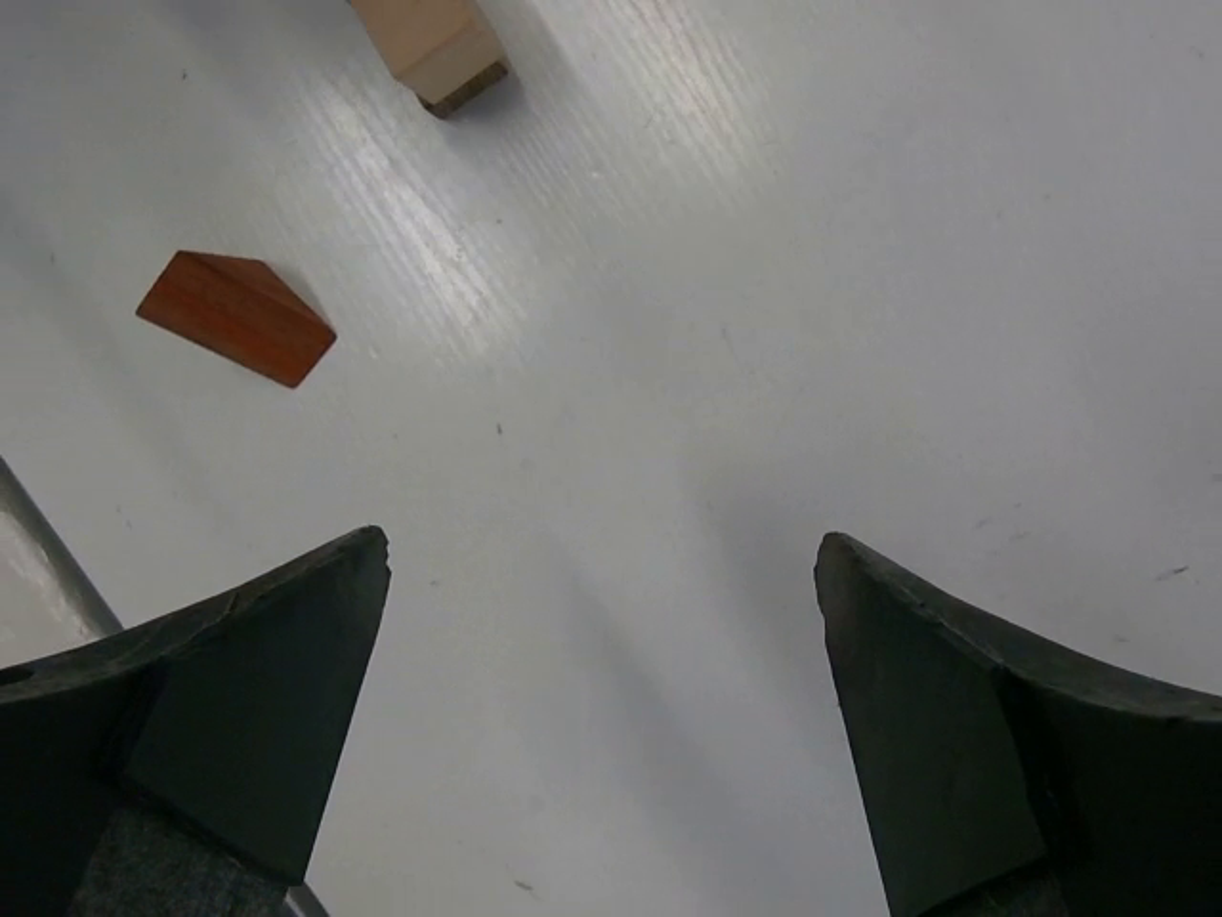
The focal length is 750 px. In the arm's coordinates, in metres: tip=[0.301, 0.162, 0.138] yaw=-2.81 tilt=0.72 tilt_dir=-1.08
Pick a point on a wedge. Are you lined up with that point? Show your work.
Wedge: at (235, 316)
Spot straight below the gripper: (665, 449)
Gap right in the picture ≈ -0.149 m
Gap up in the picture ≈ 0.048 m
Picture right, in the arm's axes = (cos(yaw), sin(yaw)) = (cos(-2.81), sin(-2.81)) = (-0.946, -0.326)
Picture up, in the arm's axes = (-sin(yaw), cos(yaw)) = (0.326, -0.946)
Move = gap right · picture right + gap up · picture up = -0.149 · (-0.946, -0.326) + 0.048 · (0.326, -0.946) = (0.157, 0.003) m
Target = tip + move = (0.301, 0.162) + (0.157, 0.003) = (0.458, 0.165) m
Distance to move = √(0.157² + 0.003²) = 0.157 m
Lined up (within 0.02 m)? 0.157 ≥ 0.02, so no
